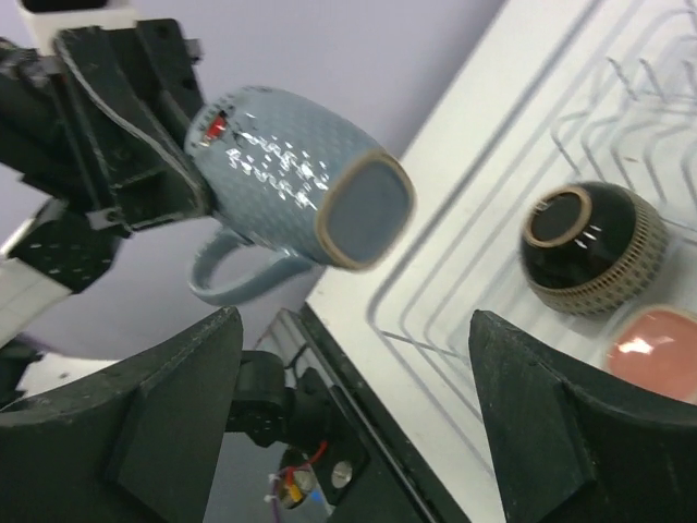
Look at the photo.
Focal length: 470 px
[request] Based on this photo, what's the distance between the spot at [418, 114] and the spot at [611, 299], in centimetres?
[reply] 56 centimetres
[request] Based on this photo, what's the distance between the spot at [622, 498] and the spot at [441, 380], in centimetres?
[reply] 43 centimetres
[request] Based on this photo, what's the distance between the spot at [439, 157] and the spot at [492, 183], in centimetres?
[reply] 14 centimetres
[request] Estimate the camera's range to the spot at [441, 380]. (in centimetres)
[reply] 48 centimetres
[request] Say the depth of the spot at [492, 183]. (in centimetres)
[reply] 57 centimetres
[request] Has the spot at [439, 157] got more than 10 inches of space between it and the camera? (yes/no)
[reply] Yes
